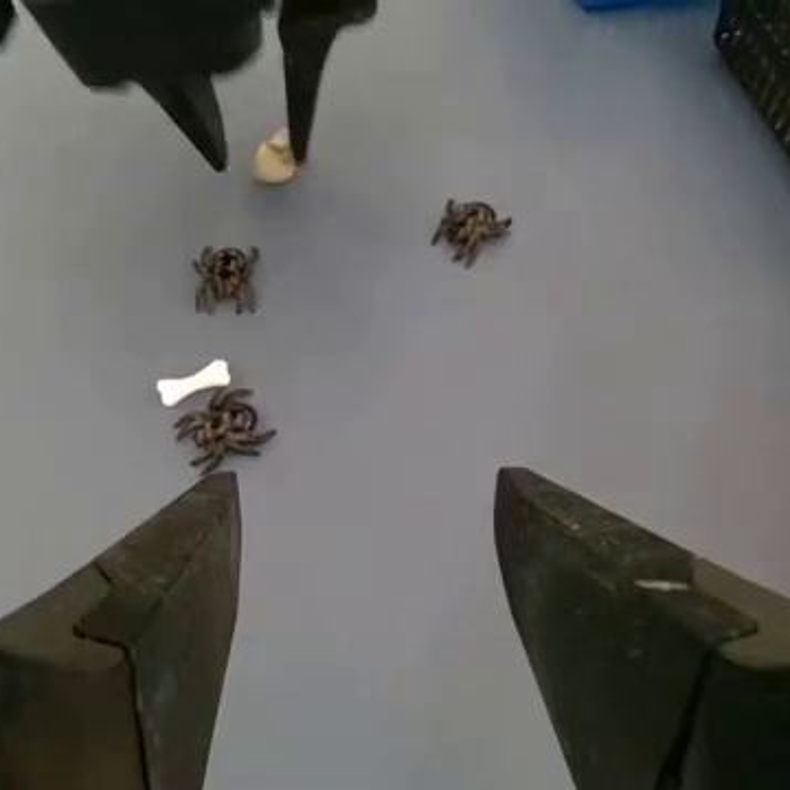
[request] If you cut the photo in half but wanted to keep the white bone at (176, 387), which half would you throw away, right or left? Answer in JSON.
[reply] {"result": "right"}
[request] Suppose the white bone at (176, 387) gets flicked horizontally so it leaves the picture as soon as possible. Does it go left or right? Answer in JSON.
[reply] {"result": "left"}
